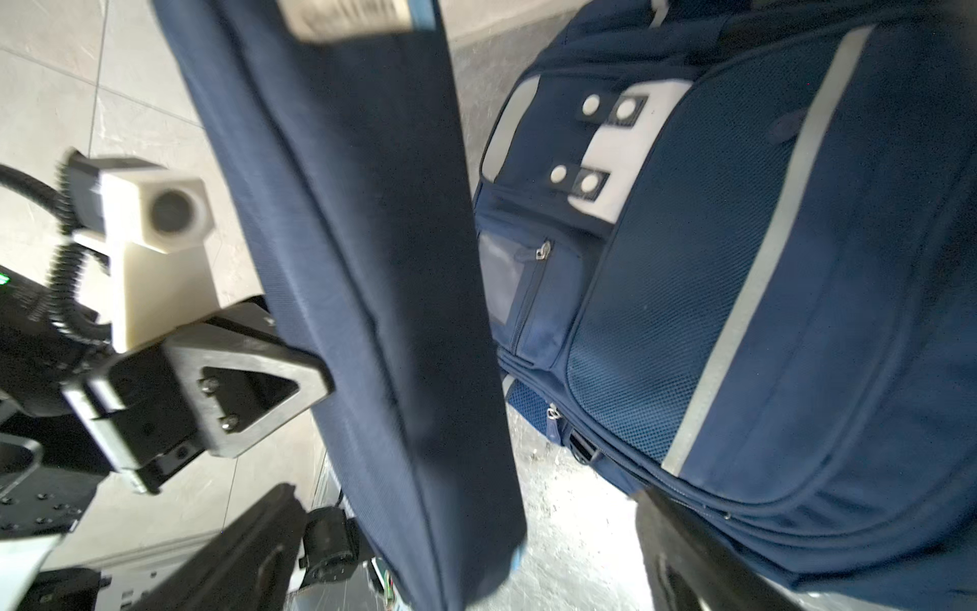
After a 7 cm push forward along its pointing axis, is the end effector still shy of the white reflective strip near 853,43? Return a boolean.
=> true
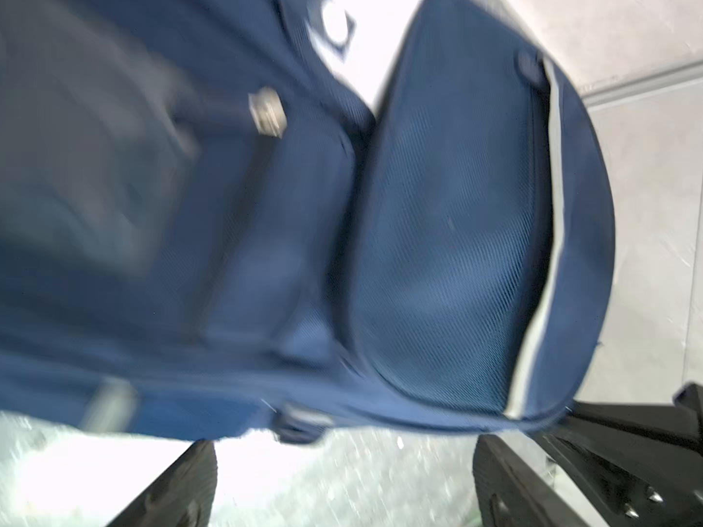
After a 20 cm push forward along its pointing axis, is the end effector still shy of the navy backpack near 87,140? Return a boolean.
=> false
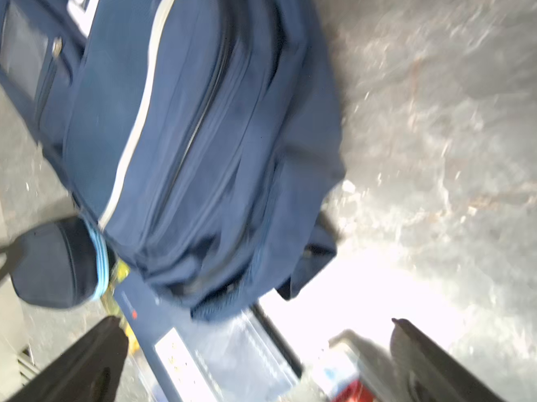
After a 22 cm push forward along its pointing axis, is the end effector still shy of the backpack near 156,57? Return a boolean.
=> false
